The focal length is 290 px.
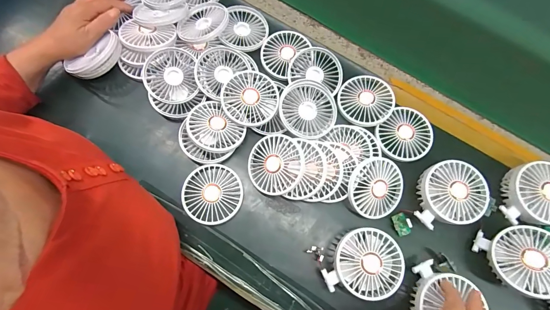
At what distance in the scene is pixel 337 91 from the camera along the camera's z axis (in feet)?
1.558

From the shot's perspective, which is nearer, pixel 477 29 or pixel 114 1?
pixel 114 1

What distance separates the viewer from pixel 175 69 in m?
0.462

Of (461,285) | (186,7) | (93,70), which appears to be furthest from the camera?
(186,7)

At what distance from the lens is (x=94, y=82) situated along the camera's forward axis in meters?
0.471

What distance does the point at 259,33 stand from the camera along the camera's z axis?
19.95 inches

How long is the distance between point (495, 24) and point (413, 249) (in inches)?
17.23

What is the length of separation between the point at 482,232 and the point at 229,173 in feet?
1.234

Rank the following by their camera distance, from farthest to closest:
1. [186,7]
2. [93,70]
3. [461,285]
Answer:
[186,7]
[93,70]
[461,285]

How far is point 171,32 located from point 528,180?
1.903 feet

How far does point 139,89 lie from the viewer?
1.588 feet

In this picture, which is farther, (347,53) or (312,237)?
(347,53)

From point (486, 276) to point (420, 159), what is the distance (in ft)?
0.606

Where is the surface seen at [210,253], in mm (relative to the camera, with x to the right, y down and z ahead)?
(-91, 140, 413)

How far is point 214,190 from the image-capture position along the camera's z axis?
0.426 metres

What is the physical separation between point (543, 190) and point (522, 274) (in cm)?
12.0

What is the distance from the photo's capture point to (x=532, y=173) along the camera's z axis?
16.14 inches

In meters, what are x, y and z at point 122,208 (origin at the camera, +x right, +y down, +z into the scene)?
(-0.155, 0.055, 0.295)

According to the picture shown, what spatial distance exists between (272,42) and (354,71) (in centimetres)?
14.5

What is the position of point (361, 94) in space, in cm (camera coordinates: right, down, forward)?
(13.9, -9.6, 46.6)

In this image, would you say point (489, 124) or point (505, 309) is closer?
point (505, 309)

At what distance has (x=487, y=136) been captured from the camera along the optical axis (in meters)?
0.464

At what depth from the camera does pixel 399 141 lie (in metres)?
0.452
